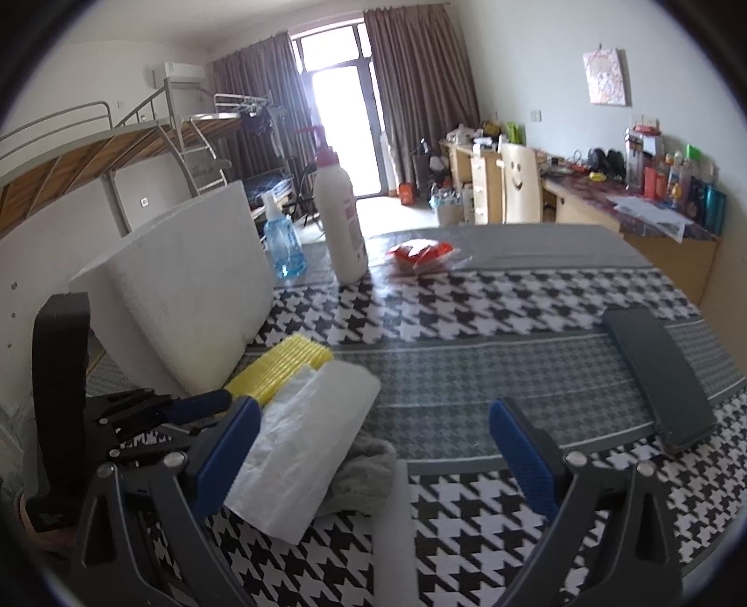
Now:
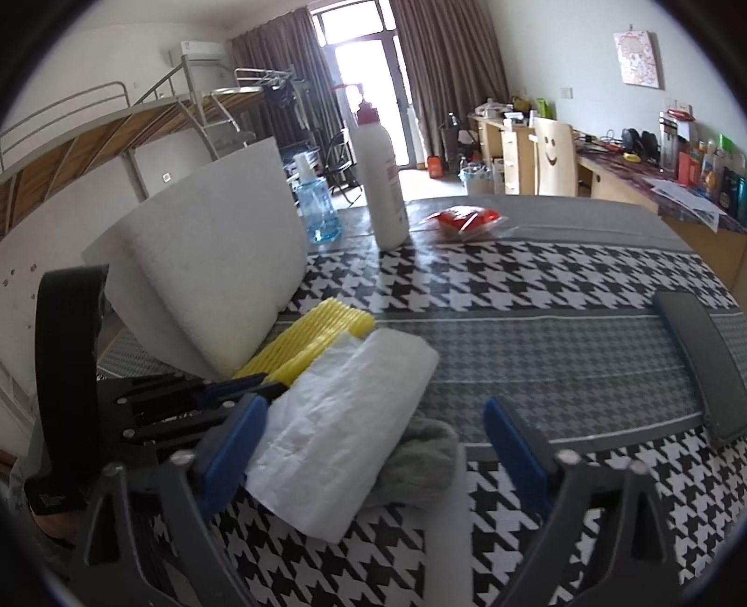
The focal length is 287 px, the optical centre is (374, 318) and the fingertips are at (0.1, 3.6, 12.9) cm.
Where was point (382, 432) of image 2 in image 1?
[327, 448]
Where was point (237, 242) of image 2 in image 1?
[208, 282]
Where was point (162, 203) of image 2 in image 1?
[143, 246]
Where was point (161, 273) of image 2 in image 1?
[143, 309]
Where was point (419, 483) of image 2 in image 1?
[364, 492]
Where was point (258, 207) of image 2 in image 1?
[226, 249]
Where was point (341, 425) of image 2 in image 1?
[294, 443]
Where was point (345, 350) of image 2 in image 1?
[304, 381]
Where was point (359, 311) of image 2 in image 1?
[318, 344]
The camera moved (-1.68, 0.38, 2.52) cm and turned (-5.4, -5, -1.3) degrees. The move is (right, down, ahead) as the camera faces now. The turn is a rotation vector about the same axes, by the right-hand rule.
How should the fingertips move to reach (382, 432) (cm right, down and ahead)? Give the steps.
Same point in image 1: (327, 448)
Lens distortion: too large to triangulate
Depth by eye ~ 12.3 cm
Right of the camera ~ 0.4 cm
Down from the camera ~ 5.2 cm
Offset = (right, down, depth) - fingertips = (0.4, 5.2, 12.3) - (0.1, 3.6, 12.9) = (0.3, 1.6, -0.6) cm
Between the fingers? maybe
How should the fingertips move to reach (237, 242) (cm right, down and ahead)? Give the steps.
Same point in image 1: (208, 282)
Lens distortion: too large to triangulate
Depth by eye ~ 20.9 cm
Right of the camera ~ -11.2 cm
Down from the camera ~ -6.2 cm
Offset = (right, down, depth) - fingertips = (-11.2, -6.2, 20.9) - (0.1, 3.6, 12.9) = (-11.3, -9.8, 8.0) cm
Between the fingers? no
